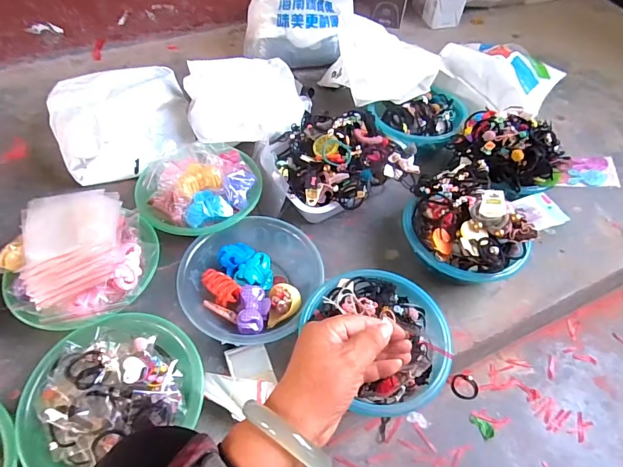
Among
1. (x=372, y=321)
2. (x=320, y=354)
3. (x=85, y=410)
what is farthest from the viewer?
(x=85, y=410)

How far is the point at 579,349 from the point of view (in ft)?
2.95

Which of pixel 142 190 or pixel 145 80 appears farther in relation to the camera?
pixel 145 80

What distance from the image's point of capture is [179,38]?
1273mm

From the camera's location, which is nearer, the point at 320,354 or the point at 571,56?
the point at 320,354

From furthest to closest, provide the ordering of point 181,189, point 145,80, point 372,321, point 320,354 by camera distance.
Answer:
1. point 145,80
2. point 181,189
3. point 372,321
4. point 320,354

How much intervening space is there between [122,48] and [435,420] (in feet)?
4.27

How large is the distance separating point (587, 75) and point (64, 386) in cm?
152.0

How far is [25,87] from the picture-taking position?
101.8 centimetres

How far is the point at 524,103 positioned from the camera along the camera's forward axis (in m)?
0.98

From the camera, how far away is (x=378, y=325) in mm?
337

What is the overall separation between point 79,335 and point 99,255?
13.2cm

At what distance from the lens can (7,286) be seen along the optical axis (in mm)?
625

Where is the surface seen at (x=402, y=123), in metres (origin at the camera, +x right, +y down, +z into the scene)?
(0.203, -0.247, 0.911)

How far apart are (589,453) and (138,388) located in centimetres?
82.6

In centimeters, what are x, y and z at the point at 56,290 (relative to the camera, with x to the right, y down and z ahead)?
(-37.4, 8.4, 58.0)

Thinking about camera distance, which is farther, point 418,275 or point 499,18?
point 499,18

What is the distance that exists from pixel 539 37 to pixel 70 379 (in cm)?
159.5

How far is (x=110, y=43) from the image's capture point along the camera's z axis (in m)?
1.18

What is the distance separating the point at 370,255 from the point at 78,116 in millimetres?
614

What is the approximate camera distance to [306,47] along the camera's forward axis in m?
1.10

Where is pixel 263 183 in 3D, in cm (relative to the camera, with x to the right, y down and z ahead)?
(-10.0, -10.4, 83.1)

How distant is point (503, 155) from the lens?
79.9 centimetres
